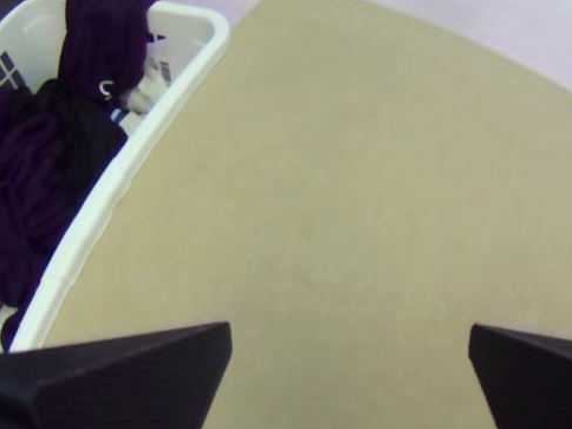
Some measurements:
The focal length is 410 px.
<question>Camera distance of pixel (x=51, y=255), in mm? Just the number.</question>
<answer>435</answer>
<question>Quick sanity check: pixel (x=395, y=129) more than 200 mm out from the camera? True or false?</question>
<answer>true</answer>
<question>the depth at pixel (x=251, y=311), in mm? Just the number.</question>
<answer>293</answer>
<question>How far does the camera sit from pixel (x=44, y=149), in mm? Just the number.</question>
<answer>451</answer>
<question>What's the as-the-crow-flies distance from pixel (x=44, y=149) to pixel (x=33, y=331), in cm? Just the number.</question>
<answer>27.6</answer>
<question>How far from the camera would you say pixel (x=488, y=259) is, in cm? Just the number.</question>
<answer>31.6</answer>
